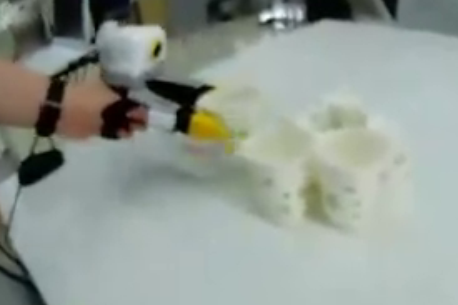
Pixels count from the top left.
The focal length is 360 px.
Measure the width of the paper cup at (275, 155) from the image. In centimeters, please. Leave out the unit. 6.6
How long is it, the paper cup at (275, 155)? In centimeters, please. Leave out the unit. 10.2
